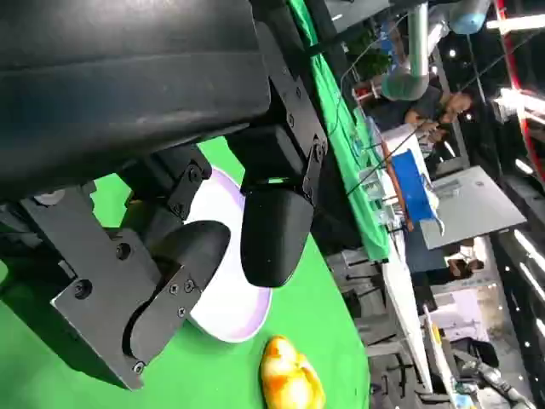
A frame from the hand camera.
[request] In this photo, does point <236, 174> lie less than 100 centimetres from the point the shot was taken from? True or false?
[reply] True.
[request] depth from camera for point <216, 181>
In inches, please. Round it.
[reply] Roughly 16 inches.
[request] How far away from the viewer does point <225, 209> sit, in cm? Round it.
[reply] Roughly 41 centimetres.
